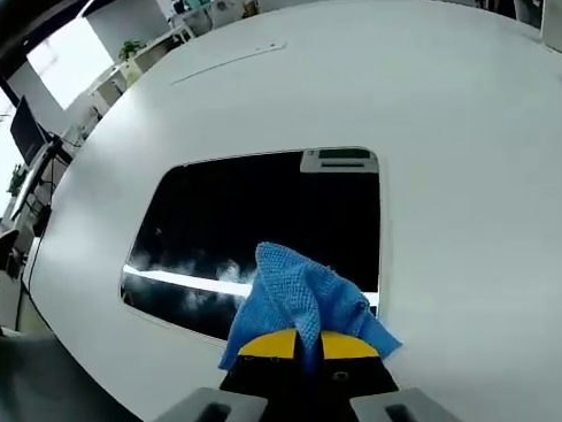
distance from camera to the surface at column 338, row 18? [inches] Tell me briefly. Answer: About 18.3 in from the camera.
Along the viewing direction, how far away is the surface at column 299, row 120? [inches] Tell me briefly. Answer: Approximately 9.5 in.
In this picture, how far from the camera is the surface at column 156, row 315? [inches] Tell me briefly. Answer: 6.5 in.
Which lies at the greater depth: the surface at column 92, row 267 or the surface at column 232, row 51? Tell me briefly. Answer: Looks like the surface at column 232, row 51.
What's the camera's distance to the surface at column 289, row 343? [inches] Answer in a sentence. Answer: I'd estimate 3.5 in.
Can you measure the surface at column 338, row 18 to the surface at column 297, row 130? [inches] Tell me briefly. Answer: Around 19.5 in, point to point.
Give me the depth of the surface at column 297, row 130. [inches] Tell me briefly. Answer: Maybe 9.1 in.
